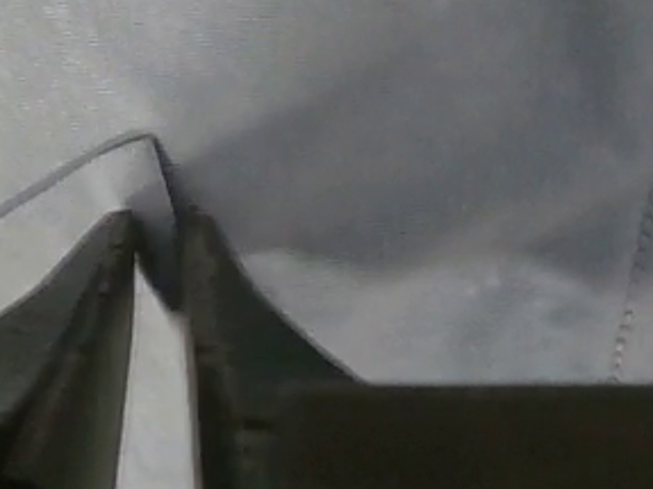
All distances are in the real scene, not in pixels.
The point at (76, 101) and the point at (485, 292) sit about 3.0 in from each other.
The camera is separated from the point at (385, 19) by 5.3 in.
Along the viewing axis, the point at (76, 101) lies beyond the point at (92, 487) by 1.7 in.
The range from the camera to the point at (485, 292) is 6.2 in.
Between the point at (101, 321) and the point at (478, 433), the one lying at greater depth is the point at (101, 321).
